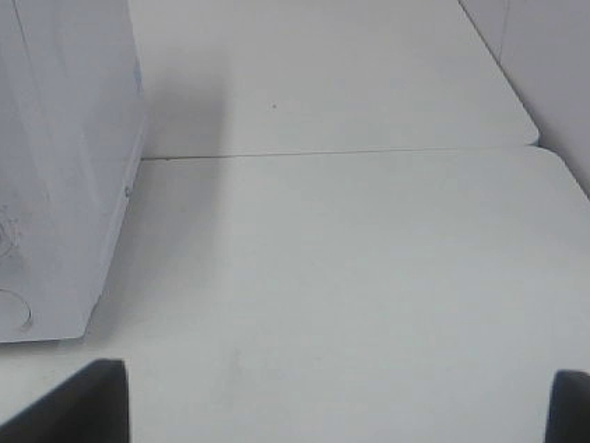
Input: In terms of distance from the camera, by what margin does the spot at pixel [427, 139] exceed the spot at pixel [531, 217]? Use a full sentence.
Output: Relative to the spot at pixel [531, 217], the spot at pixel [427, 139] is further back by 10.7 cm.
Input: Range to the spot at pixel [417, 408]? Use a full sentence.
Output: The estimated depth of the spot at pixel [417, 408] from the camera is 42.6 cm.
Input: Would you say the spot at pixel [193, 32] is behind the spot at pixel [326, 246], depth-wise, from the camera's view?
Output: Yes
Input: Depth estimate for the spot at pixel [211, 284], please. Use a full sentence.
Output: The spot at pixel [211, 284] lies at roughly 52.6 cm from the camera.
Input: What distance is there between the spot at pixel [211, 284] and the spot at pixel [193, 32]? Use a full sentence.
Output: The 3D distance between the spot at pixel [211, 284] and the spot at pixel [193, 32] comes to 47.8 cm.
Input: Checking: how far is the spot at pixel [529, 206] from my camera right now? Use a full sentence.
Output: The spot at pixel [529, 206] lies at roughly 59.3 cm from the camera.
